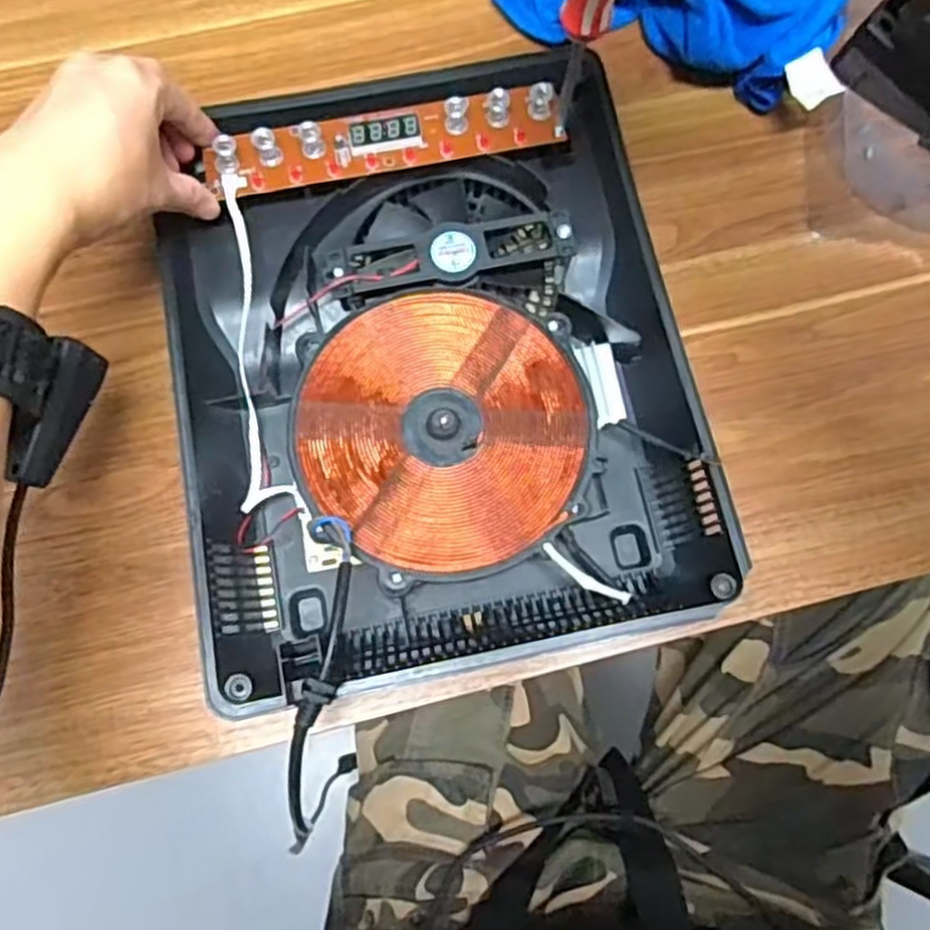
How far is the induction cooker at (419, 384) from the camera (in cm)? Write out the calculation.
Opposite edges: (364, 84), (487, 667)
Actual size ≈ 33.5 cm
Size in the image = √((487 - 364)² + (667 - 84)²) = 596 px
Focal length ≈ 790 px
Depth = focal length × actual size / size in the image = 790 × 33.5 / 596 = 44.4 cm
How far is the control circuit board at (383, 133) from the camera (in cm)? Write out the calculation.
Opposite edges: (204, 172), (558, 110)
Actual size ≈ 20.8 cm
Size in the image = √((558 - 204)² + (172 - 110)²) = 359 px
Depth = focal length × actual size / size in the image = 790 × 20.8 / 359 = 45.8 cm
